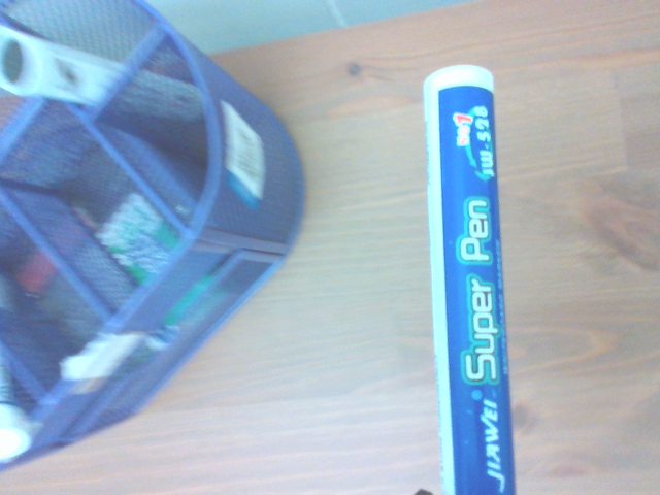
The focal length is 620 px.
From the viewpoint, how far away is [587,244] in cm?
26.5

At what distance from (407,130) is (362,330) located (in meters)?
0.092

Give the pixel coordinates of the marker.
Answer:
(468, 278)

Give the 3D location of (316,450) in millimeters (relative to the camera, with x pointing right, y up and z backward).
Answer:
(-7, -96, -291)

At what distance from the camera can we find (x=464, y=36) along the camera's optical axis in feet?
0.893

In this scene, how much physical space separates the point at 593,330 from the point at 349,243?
11.0 cm

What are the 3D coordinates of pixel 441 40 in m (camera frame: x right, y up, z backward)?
(0.048, 0.088, -0.274)

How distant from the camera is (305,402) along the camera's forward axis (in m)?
0.291

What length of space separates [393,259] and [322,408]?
0.077m

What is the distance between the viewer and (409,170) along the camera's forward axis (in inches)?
10.95

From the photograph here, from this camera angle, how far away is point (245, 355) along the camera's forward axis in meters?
0.296

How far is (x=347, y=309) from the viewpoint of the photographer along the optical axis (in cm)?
28.6

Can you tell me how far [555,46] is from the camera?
265 millimetres

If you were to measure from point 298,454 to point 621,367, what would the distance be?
147 mm

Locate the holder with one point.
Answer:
(123, 207)

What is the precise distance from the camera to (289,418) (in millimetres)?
293
